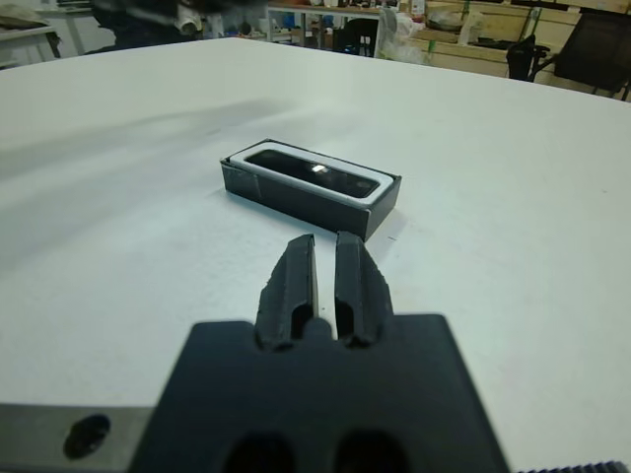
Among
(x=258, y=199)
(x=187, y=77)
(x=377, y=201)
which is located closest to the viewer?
(x=377, y=201)

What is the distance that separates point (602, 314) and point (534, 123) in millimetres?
296

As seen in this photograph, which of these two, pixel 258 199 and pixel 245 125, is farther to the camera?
pixel 245 125

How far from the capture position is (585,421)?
0.097 m

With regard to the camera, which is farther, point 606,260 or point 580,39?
point 580,39

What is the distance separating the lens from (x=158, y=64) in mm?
508

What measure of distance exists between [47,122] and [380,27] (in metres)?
2.532

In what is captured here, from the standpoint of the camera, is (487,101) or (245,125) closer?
(245,125)

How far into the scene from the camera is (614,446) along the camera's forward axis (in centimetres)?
9.0

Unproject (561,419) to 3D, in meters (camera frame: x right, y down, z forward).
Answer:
(0.080, 0.057, 0.098)

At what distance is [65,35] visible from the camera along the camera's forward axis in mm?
1917

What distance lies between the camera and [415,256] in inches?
6.20

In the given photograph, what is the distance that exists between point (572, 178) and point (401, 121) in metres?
0.171

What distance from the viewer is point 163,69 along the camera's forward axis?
48.2cm

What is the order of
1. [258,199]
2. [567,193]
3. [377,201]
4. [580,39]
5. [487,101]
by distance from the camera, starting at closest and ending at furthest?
[377,201] < [258,199] < [567,193] < [487,101] < [580,39]

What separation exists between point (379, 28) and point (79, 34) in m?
2.161

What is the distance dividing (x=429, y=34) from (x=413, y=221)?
2.673 meters

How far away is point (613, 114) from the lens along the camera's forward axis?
38.8cm

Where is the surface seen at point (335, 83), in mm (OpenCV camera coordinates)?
(15, -262, 451)

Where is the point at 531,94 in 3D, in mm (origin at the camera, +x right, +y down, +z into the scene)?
(320, -247, 449)

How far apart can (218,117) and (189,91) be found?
0.395 feet

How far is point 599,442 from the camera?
0.092 meters

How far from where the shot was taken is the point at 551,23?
1.829 meters
